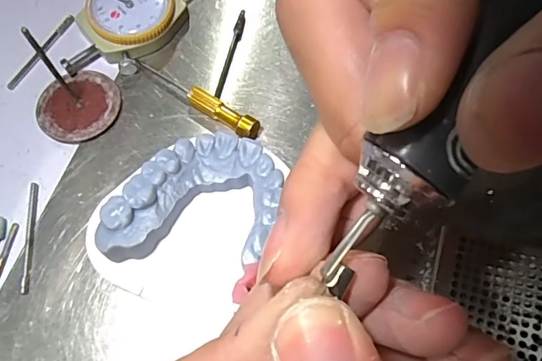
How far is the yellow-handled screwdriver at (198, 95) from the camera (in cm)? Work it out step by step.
Opposite edges: (136, 63), (260, 131)
Real span across the line of sight ≈ 6.0 cm
Span in pixels = sqrt((260 - 136)^2 + (131 - 63)^2) = 141 px
Focal length ≈ 460 px
Depth = focal length * real span / span in pixels = 460 * 6.0 / 141 = 19.6 cm
